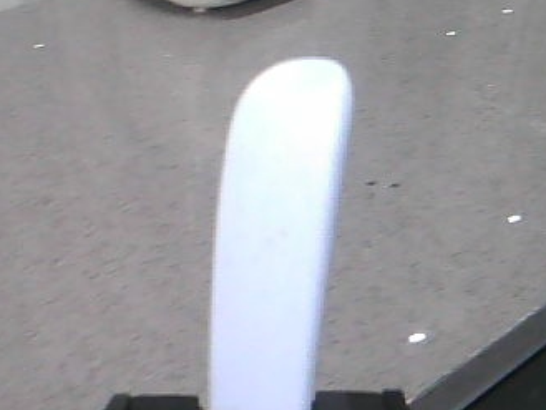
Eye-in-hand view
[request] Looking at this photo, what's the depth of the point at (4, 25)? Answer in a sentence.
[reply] Relative to the camera, the point at (4, 25) sits at a depth of 84 centimeters.
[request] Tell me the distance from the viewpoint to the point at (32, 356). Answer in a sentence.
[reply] In camera coordinates, the point at (32, 356) has a depth of 48 centimeters.
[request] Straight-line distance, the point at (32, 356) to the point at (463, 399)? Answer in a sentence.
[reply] The segment joining the point at (32, 356) and the point at (463, 399) has a length of 26 centimeters.
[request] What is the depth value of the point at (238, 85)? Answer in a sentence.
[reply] From where the picture was taken, the point at (238, 85) is about 73 centimeters away.
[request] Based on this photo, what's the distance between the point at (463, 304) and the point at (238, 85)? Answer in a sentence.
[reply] As the crow flies, the point at (463, 304) to the point at (238, 85) is 32 centimeters.
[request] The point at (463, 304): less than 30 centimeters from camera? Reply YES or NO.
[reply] NO
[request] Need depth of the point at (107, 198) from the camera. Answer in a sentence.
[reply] Relative to the camera, the point at (107, 198) sits at a depth of 60 centimeters.
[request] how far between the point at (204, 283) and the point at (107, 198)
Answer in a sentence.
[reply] The vector from the point at (204, 283) to the point at (107, 198) has a length of 12 centimeters.
